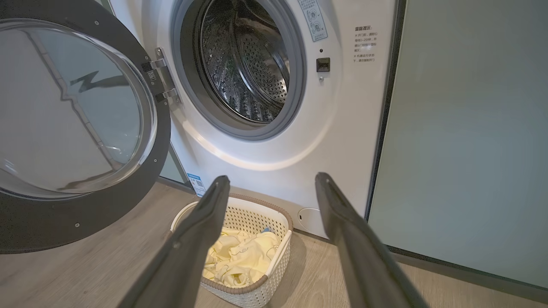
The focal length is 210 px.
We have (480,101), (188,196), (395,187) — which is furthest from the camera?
(188,196)

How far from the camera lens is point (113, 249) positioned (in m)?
0.702

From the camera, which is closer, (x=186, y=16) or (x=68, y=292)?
(x=186, y=16)

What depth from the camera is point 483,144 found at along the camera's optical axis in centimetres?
28.5

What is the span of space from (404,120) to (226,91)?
429 millimetres

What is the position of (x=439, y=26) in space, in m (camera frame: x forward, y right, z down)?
(0.240, 0.200, -0.152)

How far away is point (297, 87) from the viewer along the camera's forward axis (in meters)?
0.385

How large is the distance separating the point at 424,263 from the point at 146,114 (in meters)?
0.751

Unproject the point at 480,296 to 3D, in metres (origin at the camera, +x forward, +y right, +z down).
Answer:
(0.438, 0.472, 0.325)

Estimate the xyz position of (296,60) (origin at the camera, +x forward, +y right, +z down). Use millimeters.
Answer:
(358, 42, -159)

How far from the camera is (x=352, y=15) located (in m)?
0.274

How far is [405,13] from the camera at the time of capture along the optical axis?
0.249 meters

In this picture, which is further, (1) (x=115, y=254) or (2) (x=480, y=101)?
(1) (x=115, y=254)

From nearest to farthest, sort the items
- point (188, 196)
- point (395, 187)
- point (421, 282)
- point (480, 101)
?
point (480, 101) → point (395, 187) → point (421, 282) → point (188, 196)

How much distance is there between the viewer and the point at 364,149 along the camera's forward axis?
375 millimetres

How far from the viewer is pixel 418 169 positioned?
0.351m

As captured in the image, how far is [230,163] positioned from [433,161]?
45.8cm

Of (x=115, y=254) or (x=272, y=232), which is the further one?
(x=115, y=254)

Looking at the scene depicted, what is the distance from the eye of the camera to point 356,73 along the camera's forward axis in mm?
312

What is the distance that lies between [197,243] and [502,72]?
0.367 metres

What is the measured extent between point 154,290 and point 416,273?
0.650 metres

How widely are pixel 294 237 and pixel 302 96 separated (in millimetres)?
430

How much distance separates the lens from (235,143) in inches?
22.00
